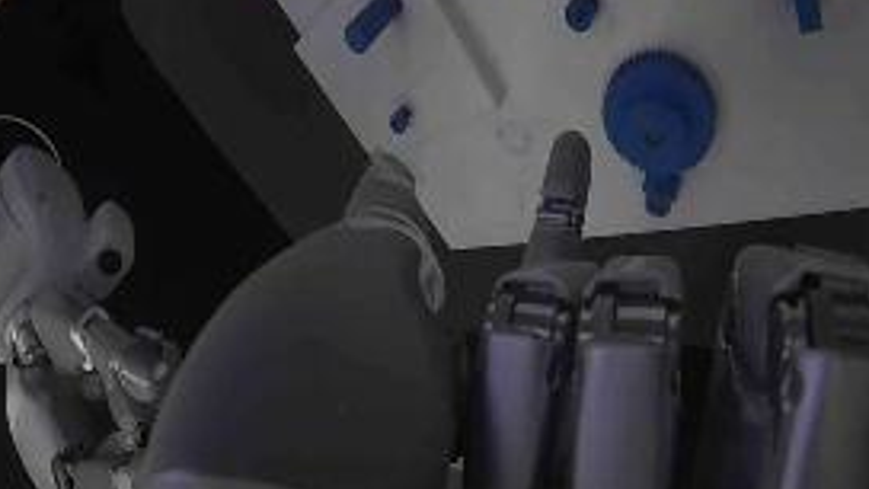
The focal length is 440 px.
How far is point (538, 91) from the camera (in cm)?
25.6
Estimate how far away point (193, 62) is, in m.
0.481
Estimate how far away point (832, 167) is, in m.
0.173
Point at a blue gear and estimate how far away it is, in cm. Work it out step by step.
Pixel: (662, 113)
Edge pixels: (629, 62), (691, 167)
Size in the image = sqrt((691 - 629)^2 + (167 - 62)^2) = 122 px
Real size: about 5.5 cm
Depth = focal length * real size / size in the image = 440 * 5.5 / 122 = 19.8 cm
